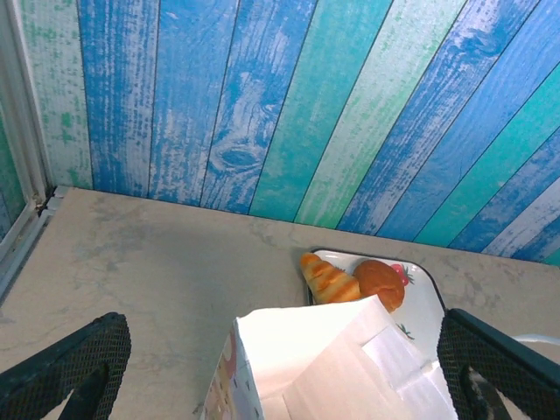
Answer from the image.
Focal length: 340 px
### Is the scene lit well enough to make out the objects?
Yes, the light is bright enough to make out the objects clearly.

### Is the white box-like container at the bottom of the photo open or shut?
It is open at the top.

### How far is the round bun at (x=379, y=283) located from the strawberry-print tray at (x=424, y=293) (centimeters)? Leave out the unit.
13.6

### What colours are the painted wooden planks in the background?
The planks are in shades of blue, teal and pale green.

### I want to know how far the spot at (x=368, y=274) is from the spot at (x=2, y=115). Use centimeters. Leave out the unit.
59.5

